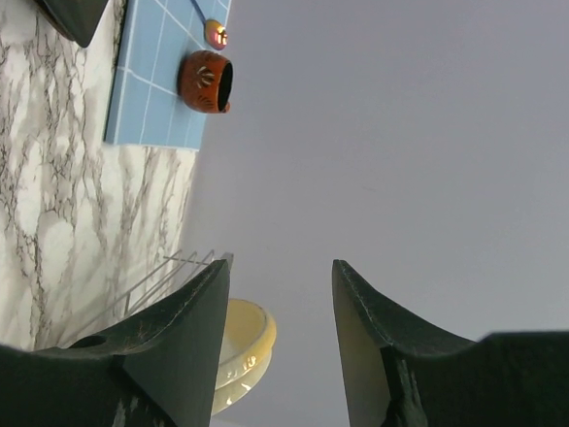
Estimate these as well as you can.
| sensor-to-point at (23, 91) distance | 0.258 m |
| the point at (234, 311) depth from viewpoint | 0.450 m |
| farther from viewpoint the point at (219, 37) vs the point at (296, 276) | the point at (296, 276) |
| estimated depth of the point at (436, 66) | 0.645 m |
| the point at (545, 160) camera range | 0.642 m |
